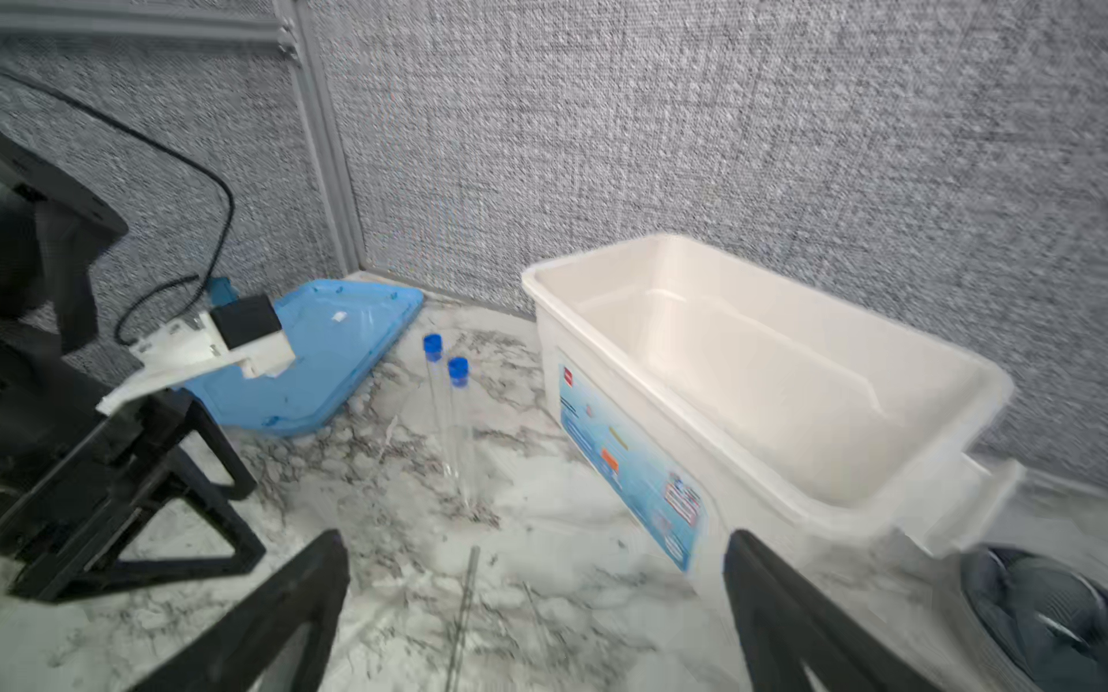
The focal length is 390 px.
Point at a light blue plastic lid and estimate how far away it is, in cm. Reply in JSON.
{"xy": [344, 320], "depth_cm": 64.1}
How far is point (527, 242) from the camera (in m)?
0.657
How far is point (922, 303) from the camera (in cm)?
43.9
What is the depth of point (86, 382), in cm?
20.4
